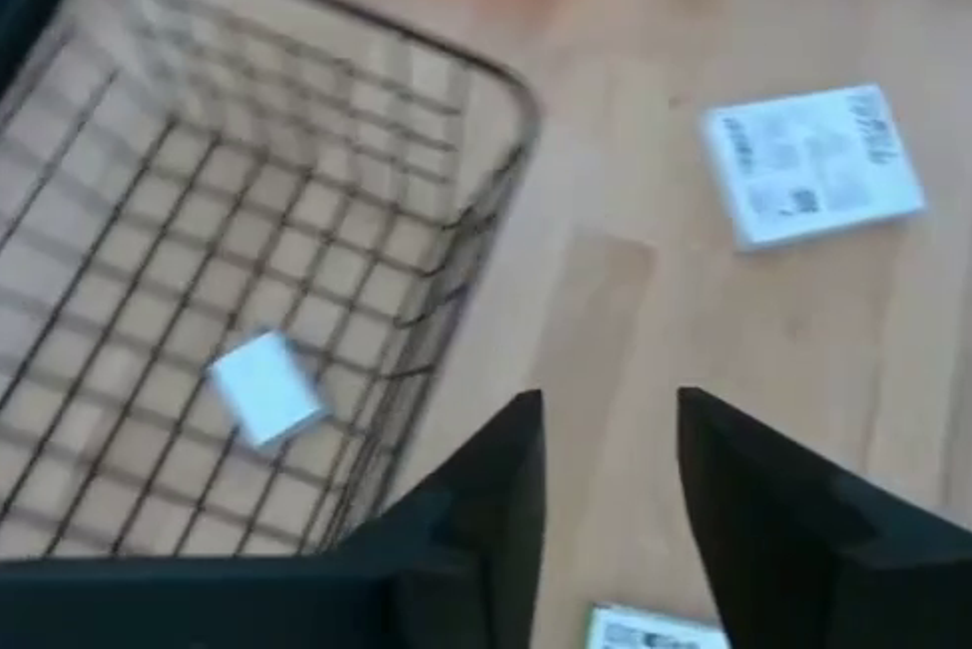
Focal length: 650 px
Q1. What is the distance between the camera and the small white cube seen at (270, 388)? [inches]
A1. Close to 11.5 in.

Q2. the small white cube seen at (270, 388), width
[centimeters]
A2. Maybe 3.6 cm.

